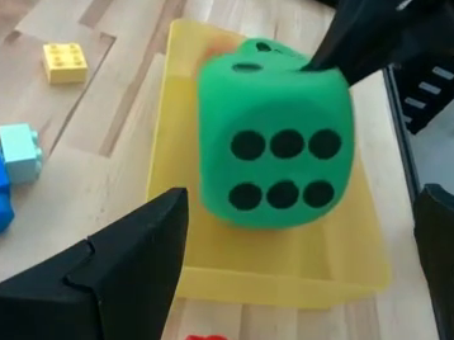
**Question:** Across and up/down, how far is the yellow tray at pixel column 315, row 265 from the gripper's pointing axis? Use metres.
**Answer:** 0.037 metres to the right, then 0.180 metres down

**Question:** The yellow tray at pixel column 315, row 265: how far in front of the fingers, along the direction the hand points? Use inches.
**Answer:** around 8.0 inches

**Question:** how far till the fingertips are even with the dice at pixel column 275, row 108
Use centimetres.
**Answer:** around 9.0 centimetres

